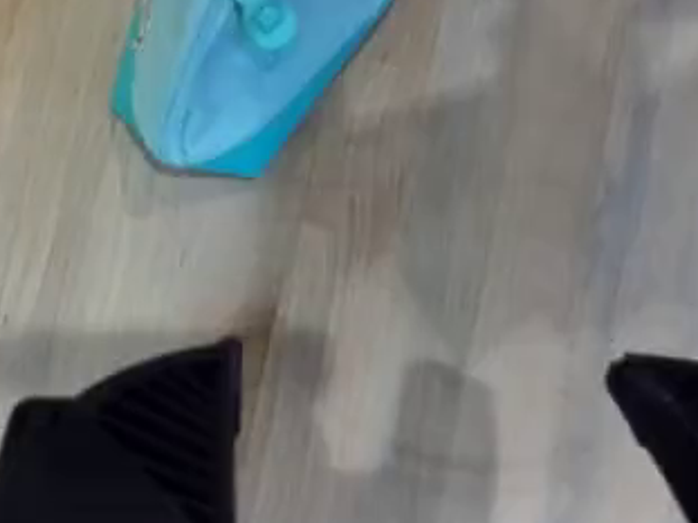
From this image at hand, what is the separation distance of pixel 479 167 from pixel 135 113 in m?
0.16

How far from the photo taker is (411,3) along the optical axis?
41.2cm

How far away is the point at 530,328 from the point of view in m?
0.39

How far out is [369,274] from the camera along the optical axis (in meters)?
0.38

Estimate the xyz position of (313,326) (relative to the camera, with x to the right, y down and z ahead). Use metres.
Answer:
(-0.016, 0.029, 0.368)

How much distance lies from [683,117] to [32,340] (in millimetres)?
327

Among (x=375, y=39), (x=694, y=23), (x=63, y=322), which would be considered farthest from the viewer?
(x=694, y=23)

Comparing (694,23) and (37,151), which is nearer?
(37,151)

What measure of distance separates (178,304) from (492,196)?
0.511 feet

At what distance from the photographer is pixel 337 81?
15.59 inches

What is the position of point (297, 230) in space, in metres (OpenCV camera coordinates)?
(-0.024, -0.014, 0.377)

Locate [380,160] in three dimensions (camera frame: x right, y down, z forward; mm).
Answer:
(14, -47, 392)

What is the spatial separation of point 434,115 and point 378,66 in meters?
0.04

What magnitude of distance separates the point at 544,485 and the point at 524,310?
0.08 m

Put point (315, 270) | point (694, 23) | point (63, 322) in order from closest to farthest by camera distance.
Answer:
1. point (63, 322)
2. point (315, 270)
3. point (694, 23)

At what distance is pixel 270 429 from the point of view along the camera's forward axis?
0.35 m

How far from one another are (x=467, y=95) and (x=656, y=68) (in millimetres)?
97

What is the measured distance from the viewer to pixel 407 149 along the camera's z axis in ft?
1.30

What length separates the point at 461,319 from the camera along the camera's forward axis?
0.38 meters

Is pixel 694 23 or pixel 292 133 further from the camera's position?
pixel 694 23

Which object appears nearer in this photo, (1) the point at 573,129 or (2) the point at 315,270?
(2) the point at 315,270

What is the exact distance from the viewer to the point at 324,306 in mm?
371

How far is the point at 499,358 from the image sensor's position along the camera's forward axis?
1.255 feet
